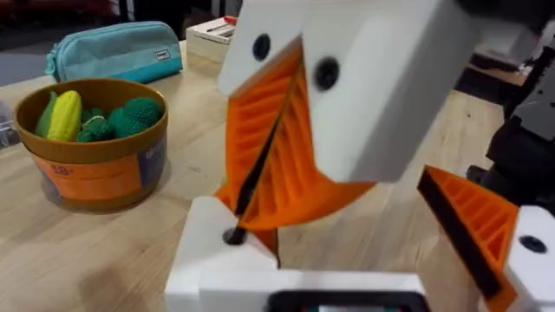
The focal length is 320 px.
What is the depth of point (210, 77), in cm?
66.8
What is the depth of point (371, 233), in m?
0.384
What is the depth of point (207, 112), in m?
0.556
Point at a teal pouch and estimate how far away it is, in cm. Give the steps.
Pixel: (117, 48)
Opposite edges: (46, 59), (179, 49)
Span in the image = √((179 - 46)² + (59 - 49)²) = 133 px
Real span ≈ 22.3 cm
Distance = focal length × real span / span in the image = 320 × 22.3 / 133 = 53.7 cm
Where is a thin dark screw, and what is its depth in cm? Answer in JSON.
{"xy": [258, 174], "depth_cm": 16.0}
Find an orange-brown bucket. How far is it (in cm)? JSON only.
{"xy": [91, 168], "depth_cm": 29.8}
